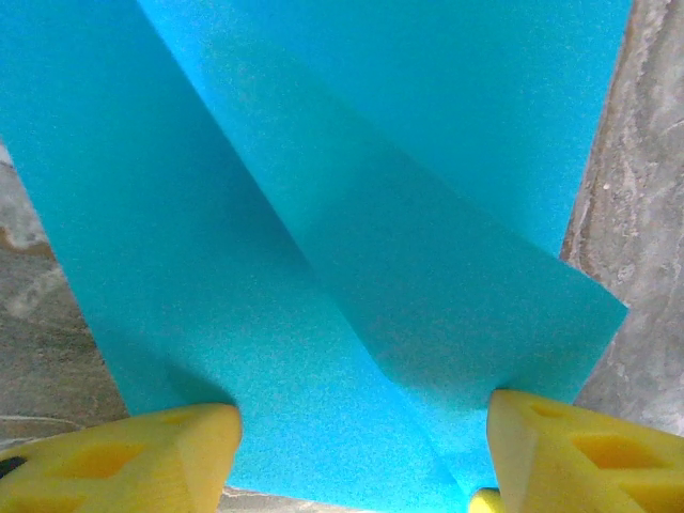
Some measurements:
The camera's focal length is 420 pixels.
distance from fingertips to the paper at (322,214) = 4.8 cm
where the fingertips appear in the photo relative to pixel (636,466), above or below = above
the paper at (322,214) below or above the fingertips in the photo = above
